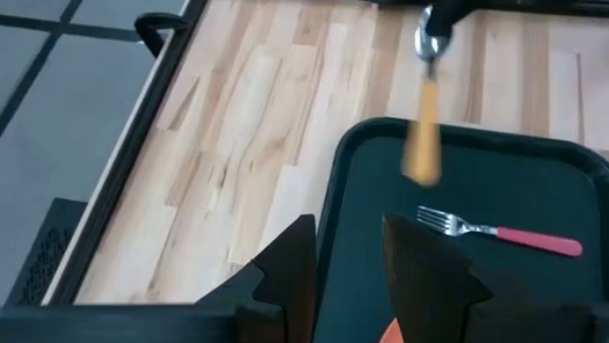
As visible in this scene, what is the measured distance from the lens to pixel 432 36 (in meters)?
0.379

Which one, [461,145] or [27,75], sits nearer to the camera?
[461,145]

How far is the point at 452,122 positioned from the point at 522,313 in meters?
0.528

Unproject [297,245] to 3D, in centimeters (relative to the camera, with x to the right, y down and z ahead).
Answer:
(-0.2, 1.6, 8.3)

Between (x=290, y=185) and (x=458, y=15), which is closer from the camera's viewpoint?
(x=458, y=15)

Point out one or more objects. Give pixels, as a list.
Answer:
- spoon (426, 103)

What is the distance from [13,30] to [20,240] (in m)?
1.267

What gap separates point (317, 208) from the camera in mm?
512

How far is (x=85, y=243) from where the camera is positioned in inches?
20.79

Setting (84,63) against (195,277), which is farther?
(84,63)

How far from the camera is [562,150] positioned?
1.559ft

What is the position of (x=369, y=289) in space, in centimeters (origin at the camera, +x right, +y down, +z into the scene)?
(7.9, 14.4, 45.9)

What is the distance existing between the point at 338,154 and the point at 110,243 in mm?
343

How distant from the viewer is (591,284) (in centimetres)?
42.4

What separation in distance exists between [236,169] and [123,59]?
5.243 feet

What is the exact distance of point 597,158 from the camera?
1.504 ft

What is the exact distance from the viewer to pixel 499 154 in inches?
19.71

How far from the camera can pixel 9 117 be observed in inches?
69.85
